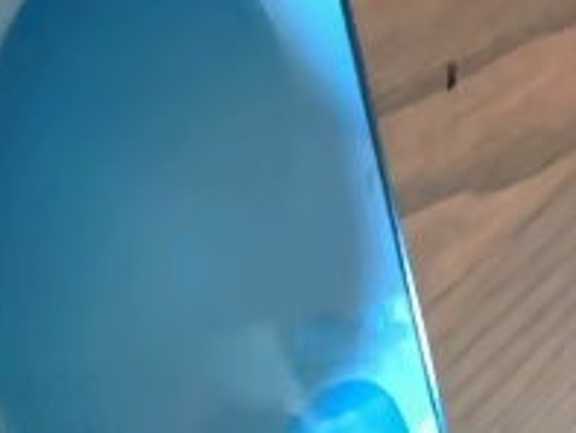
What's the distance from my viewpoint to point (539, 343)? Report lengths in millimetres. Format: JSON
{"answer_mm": 158}
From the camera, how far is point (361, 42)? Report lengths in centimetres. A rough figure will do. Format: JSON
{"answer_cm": 11}
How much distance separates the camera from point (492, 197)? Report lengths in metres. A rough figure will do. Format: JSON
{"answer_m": 0.14}
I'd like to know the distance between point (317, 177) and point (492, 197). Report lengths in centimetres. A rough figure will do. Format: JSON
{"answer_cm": 4}
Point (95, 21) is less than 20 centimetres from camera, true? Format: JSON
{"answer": true}
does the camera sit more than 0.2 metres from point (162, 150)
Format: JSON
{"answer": false}
